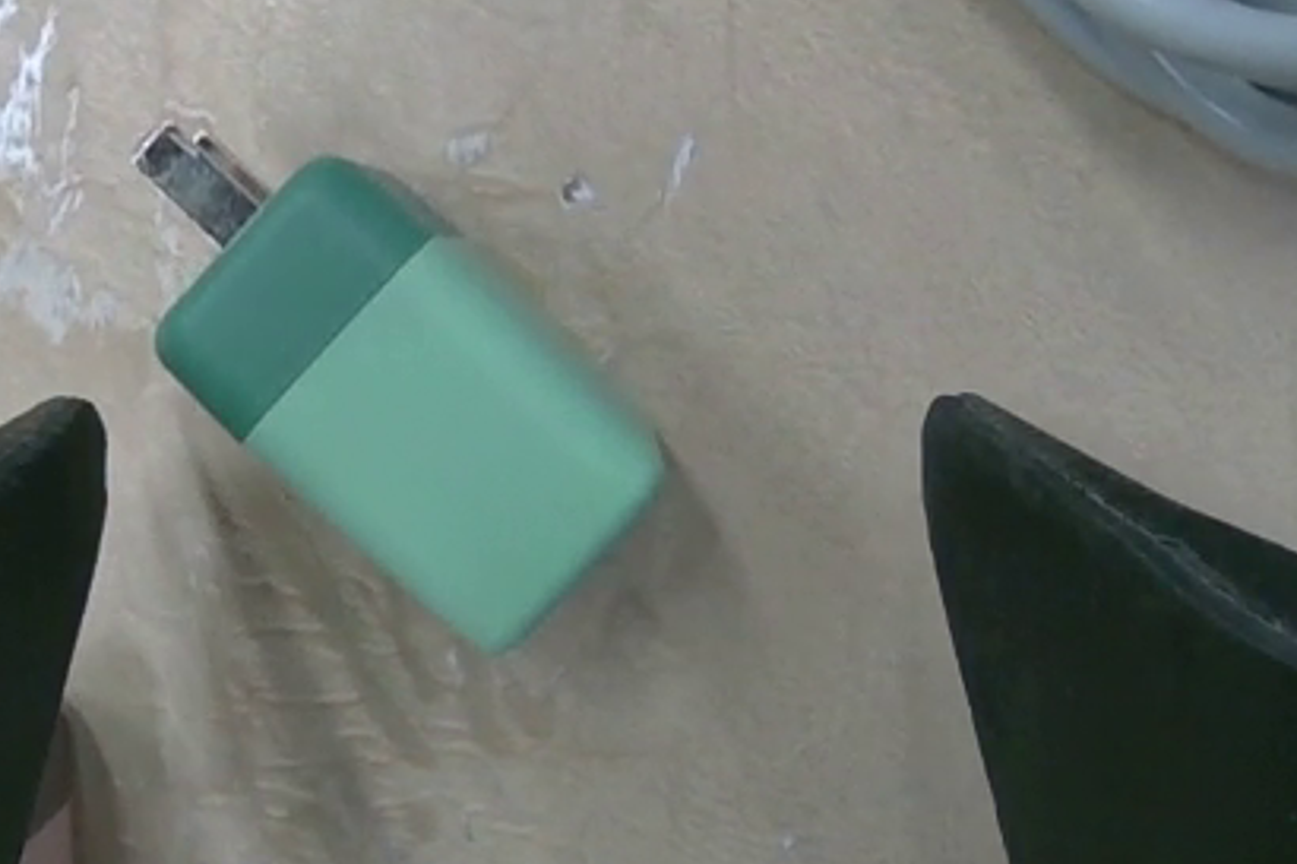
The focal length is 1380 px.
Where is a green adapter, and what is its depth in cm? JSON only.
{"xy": [374, 362], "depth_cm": 12.5}
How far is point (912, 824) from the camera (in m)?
0.163
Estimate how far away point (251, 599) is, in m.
0.169
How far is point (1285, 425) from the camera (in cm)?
16.0
